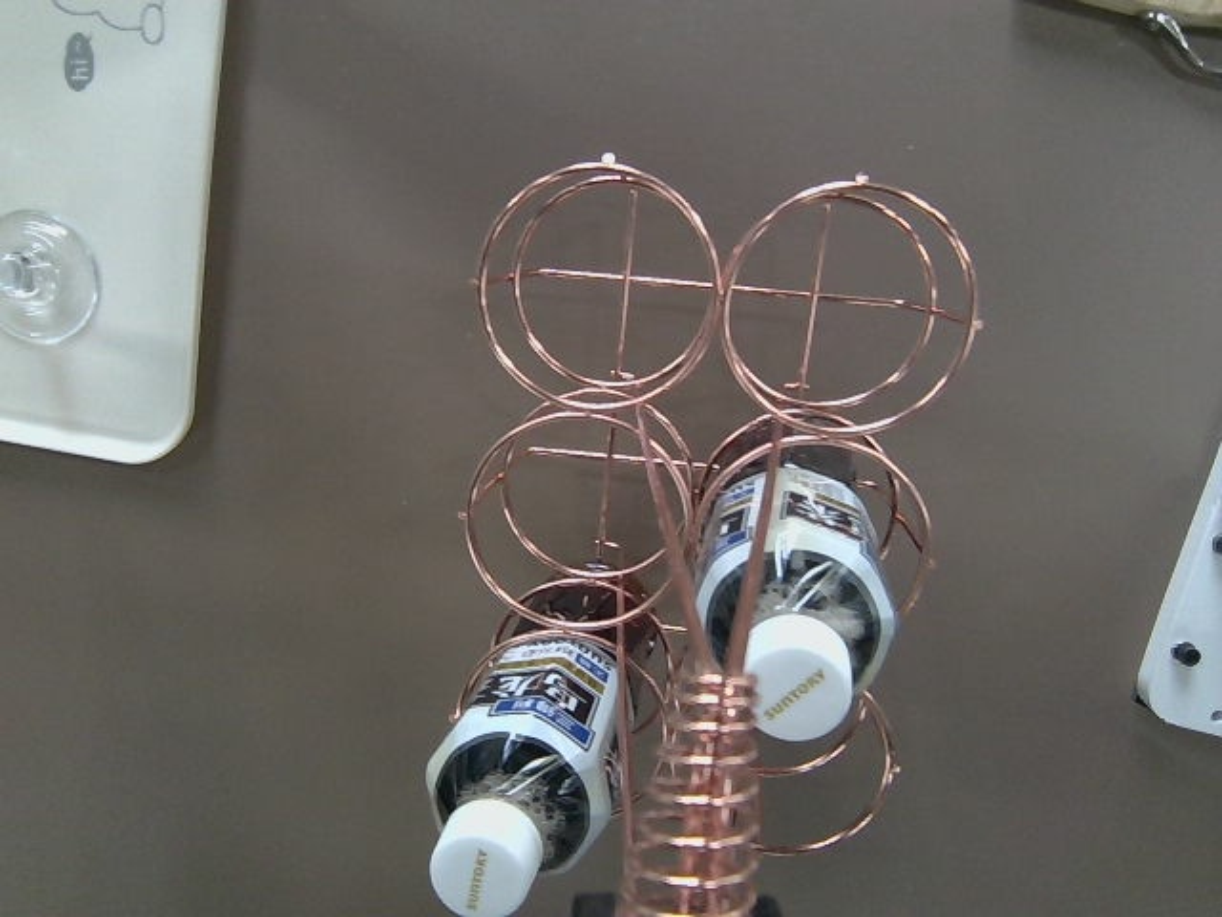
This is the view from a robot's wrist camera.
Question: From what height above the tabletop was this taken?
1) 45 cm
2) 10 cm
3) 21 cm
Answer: 1

